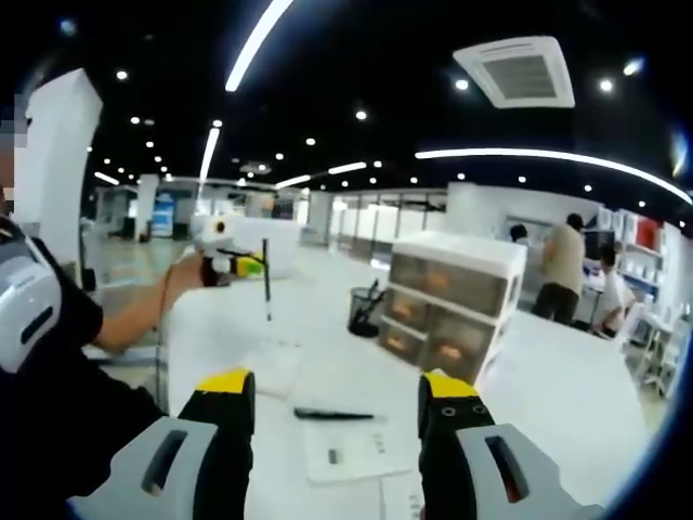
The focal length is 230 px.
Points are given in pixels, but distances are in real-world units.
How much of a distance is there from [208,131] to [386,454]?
15.668ft

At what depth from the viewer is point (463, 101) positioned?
1917 millimetres

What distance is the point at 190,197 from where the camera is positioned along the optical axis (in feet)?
15.064

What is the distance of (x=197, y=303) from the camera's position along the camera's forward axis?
1.770 feet

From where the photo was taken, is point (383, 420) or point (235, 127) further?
point (235, 127)

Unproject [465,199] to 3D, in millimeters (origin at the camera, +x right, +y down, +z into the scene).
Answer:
(2801, -1545, 4464)

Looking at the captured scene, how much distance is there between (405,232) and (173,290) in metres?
4.965

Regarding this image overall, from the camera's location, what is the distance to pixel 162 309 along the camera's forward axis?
0.351m

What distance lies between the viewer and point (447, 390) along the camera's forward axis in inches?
3.40

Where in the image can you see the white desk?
[563,379]

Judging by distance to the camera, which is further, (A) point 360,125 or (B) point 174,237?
(B) point 174,237

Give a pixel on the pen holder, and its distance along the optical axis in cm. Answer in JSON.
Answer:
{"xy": [366, 312], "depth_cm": 49.6}

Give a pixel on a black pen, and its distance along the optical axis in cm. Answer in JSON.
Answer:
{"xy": [334, 414], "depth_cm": 25.4}

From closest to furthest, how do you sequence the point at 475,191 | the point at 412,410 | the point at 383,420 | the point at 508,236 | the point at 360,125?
1. the point at 383,420
2. the point at 412,410
3. the point at 360,125
4. the point at 508,236
5. the point at 475,191

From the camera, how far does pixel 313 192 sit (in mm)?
4883

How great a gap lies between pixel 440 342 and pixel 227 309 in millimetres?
505

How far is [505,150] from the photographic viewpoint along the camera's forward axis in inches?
92.30

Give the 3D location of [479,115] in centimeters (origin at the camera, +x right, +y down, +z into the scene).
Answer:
(180.2, -199.1, 208.1)

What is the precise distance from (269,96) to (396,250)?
3245mm

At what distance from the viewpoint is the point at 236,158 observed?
460.1 centimetres
